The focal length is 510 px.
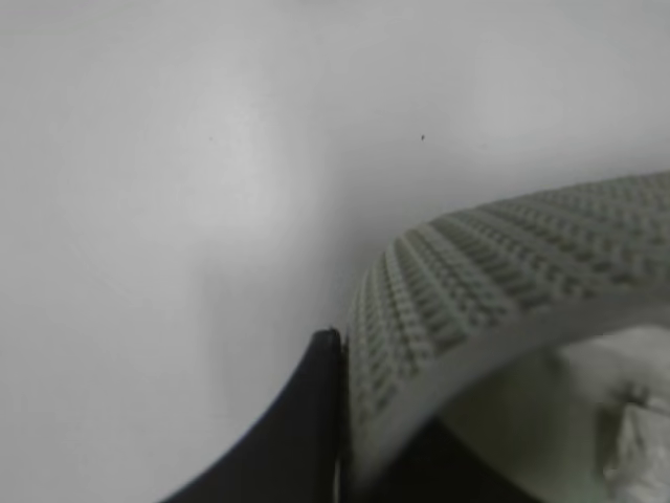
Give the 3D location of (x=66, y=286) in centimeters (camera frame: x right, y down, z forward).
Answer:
(-11.2, 2.0, 21.4)

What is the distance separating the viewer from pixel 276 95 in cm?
20.8

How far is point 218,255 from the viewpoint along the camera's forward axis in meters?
0.215

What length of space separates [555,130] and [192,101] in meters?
0.149

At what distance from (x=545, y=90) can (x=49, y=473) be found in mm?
266

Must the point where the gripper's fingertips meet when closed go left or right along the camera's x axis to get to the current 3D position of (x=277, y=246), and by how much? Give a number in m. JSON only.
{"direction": "left", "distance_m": 0.028}

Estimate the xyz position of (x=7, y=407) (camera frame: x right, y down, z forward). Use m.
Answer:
(-0.140, 0.072, 0.220)

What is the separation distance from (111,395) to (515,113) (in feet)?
0.679

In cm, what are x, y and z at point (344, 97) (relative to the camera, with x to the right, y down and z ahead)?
(0.3, -5.7, 20.9)

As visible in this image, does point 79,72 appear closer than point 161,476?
Yes

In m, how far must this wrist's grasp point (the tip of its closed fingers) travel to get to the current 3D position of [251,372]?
0.113

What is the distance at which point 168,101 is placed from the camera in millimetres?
207

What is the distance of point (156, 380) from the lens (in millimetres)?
221

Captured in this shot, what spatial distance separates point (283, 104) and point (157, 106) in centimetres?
5.0

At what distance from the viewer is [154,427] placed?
224 mm

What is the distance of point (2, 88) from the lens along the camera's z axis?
20.3 centimetres

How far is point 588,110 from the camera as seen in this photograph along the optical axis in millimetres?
213

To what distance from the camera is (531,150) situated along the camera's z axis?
0.214m

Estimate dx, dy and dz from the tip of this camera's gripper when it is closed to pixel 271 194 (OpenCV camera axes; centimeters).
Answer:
(-3.0, -5.0, 9.3)

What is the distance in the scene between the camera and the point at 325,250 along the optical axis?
0.711 feet

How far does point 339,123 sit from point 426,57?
4.4 centimetres

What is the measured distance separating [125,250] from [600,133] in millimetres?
203

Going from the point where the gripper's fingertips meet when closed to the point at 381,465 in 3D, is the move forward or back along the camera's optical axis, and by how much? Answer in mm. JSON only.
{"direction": "back", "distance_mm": 51}
